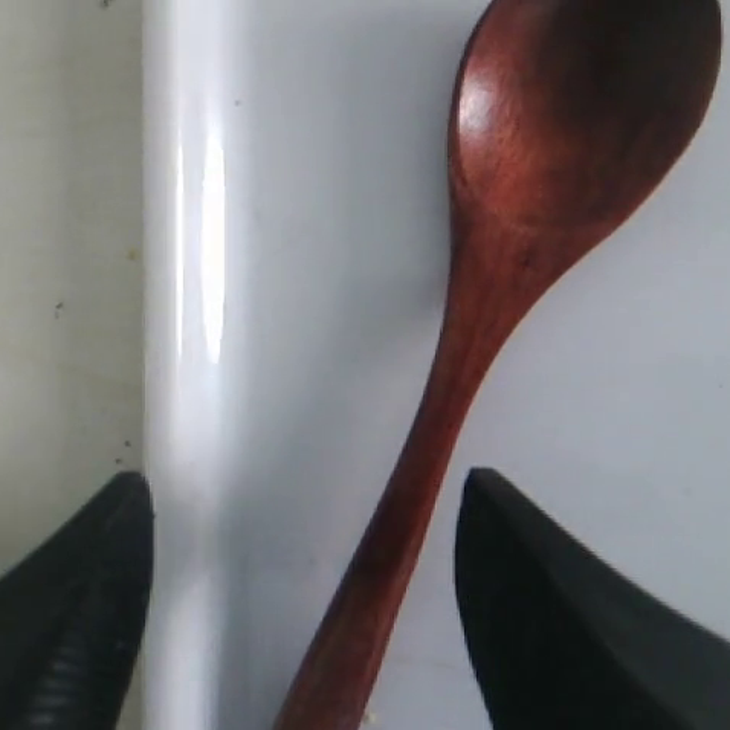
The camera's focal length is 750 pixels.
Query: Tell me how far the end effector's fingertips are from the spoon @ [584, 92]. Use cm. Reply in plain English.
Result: The spoon @ [584, 92] is located 9.1 centimetres from the end effector's fingertips.
